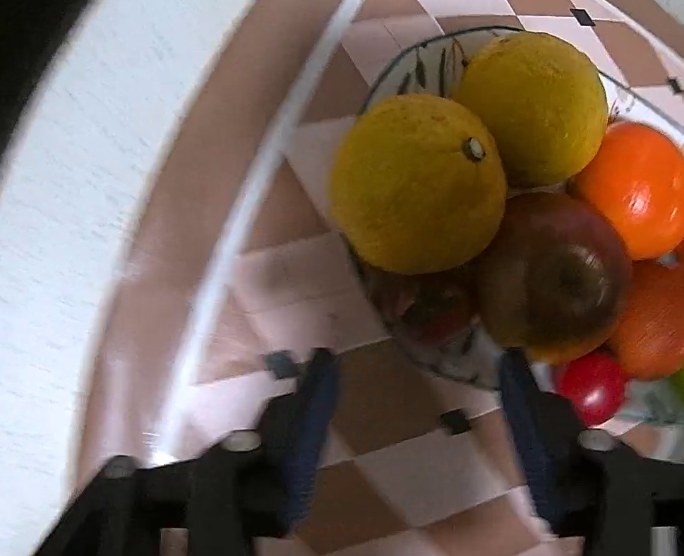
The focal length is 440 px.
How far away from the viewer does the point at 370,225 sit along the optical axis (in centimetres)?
11.8

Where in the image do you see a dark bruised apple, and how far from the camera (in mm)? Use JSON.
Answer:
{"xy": [554, 275], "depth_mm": 120}

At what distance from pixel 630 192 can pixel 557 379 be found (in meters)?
0.080

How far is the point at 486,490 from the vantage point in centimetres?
18.5

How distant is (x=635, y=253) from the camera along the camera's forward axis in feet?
0.487

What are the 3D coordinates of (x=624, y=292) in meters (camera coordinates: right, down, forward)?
(0.094, 0.006, 0.123)

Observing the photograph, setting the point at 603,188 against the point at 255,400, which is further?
the point at 255,400

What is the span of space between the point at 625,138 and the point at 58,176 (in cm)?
24.9

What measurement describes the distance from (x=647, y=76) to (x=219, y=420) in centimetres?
30.0

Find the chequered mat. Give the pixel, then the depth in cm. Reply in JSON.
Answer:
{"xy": [412, 477], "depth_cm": 18.1}

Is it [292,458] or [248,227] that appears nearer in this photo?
[292,458]

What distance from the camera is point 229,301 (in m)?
0.174

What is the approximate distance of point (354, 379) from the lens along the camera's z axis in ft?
0.586

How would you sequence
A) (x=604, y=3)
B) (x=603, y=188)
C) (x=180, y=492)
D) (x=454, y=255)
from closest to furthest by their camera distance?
(x=180, y=492) < (x=454, y=255) < (x=603, y=188) < (x=604, y=3)

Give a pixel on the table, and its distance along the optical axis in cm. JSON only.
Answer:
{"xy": [58, 160], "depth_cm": 16.6}

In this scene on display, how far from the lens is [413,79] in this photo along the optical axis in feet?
0.519

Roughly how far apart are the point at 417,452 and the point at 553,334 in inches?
3.50

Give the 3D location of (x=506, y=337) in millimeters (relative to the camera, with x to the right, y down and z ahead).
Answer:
(54, 20, 136)

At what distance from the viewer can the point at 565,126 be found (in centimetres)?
12.5

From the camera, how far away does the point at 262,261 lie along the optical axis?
0.574ft
